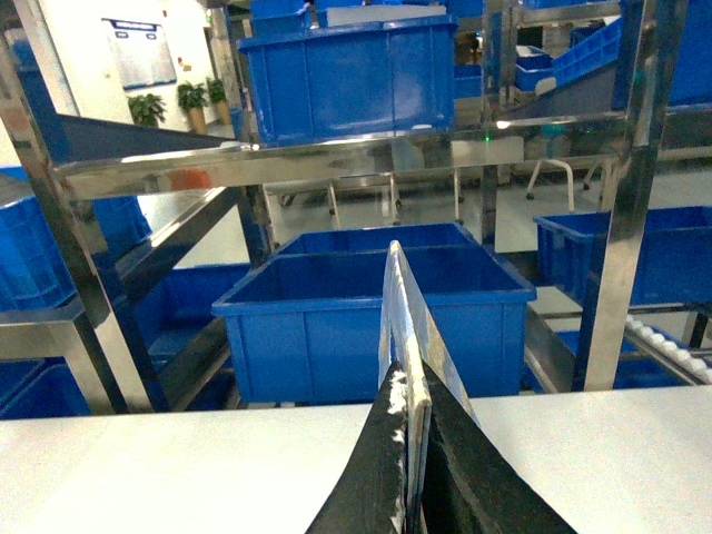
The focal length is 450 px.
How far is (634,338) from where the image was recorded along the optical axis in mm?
890

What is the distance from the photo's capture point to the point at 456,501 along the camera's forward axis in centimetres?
6.8

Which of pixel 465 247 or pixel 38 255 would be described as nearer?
pixel 38 255

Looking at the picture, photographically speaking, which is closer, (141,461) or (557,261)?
(141,461)

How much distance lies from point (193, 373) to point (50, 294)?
0.294 m

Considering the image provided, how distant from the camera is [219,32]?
105.1 cm

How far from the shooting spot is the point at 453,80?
717 mm

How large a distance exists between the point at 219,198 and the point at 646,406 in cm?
99.6

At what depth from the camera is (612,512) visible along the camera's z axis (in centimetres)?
45.1

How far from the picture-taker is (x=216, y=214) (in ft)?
3.640

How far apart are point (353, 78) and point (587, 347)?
54.4 cm

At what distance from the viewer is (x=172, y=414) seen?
2.101ft

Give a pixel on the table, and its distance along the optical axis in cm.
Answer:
(168, 468), 55.8 cm

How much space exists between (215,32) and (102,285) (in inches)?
29.45

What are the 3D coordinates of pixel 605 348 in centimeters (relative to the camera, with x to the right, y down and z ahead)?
(30.7, 9.2, 57.0)

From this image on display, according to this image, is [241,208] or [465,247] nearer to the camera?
[465,247]

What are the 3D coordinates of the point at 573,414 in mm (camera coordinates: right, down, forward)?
(263, 175, 565)

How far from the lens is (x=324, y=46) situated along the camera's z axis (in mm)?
718
